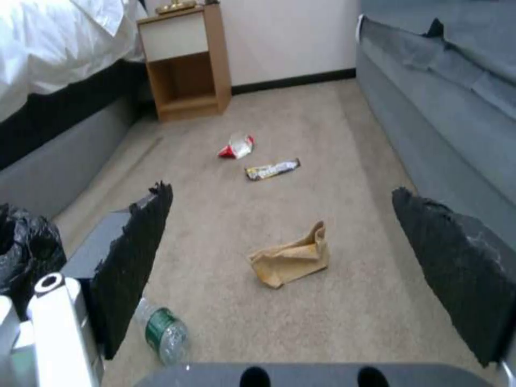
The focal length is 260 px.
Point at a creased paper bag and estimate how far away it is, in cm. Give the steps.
Pixel: (291, 258)
Endpoints: (257, 276), (326, 242)
Span in pixels = sqrt((326 - 257)**2 + (276 - 242)**2) = 77 px
True span ~ 16.8 cm
Distance = focal length * true span / span in pixels = 260 * 16.8 / 77 = 56.7 cm
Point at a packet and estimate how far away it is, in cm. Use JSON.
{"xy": [236, 146], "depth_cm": 110.8}
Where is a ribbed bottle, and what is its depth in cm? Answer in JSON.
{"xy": [163, 330], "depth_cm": 47.0}
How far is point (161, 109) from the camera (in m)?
1.60
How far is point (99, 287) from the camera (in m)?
0.07
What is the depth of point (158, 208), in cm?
10.5
